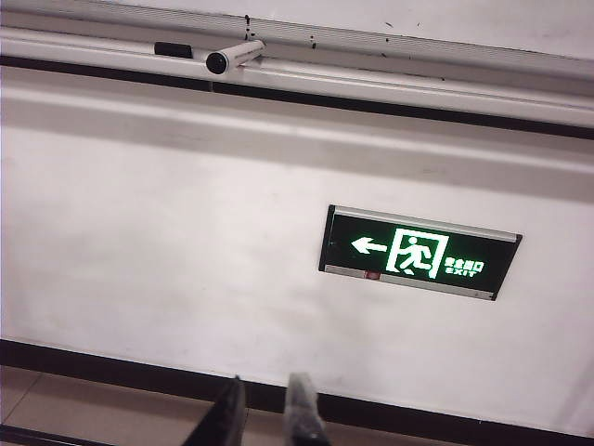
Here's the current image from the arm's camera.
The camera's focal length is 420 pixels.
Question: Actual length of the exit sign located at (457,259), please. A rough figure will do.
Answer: approx. 37 cm

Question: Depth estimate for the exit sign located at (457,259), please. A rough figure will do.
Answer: approx. 84 cm

